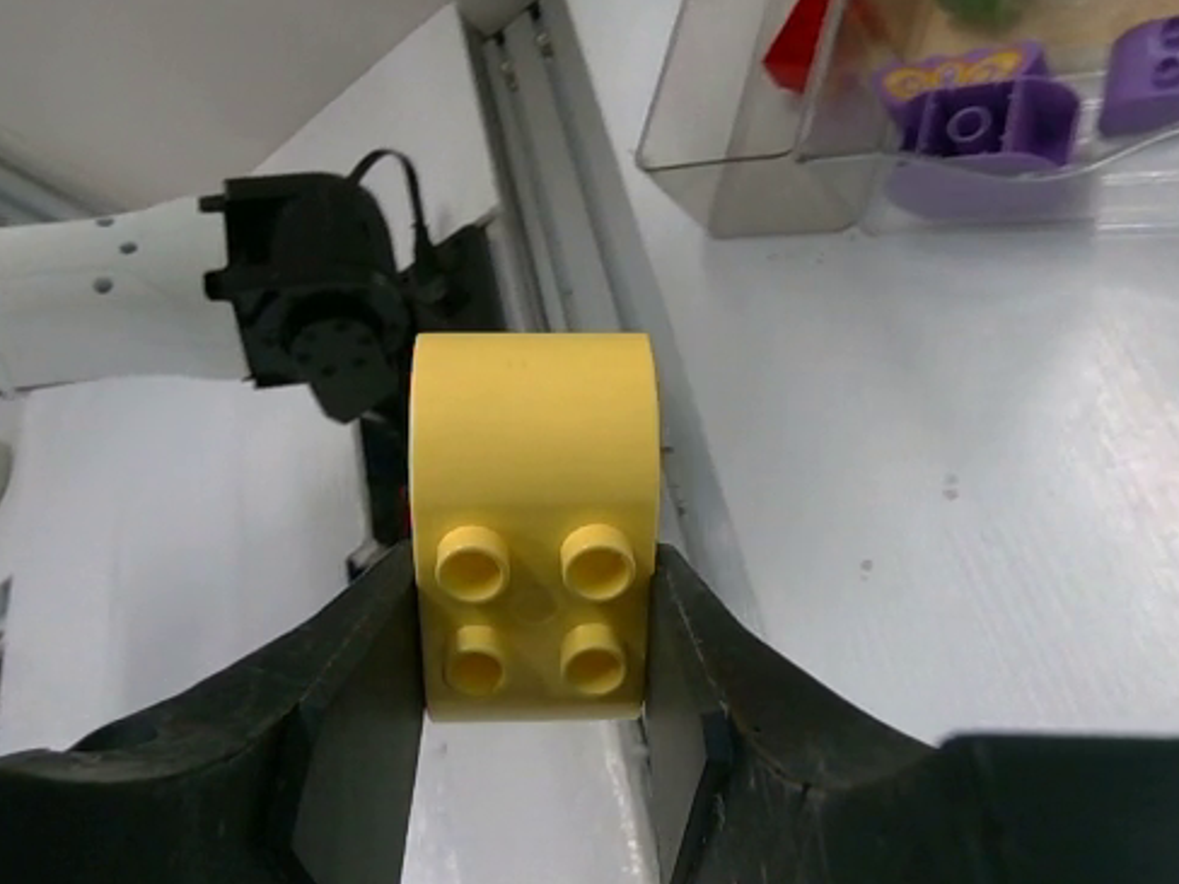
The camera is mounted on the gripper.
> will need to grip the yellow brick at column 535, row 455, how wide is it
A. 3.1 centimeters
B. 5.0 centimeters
A
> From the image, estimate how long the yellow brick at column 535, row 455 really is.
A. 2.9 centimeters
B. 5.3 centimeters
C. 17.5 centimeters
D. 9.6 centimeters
B
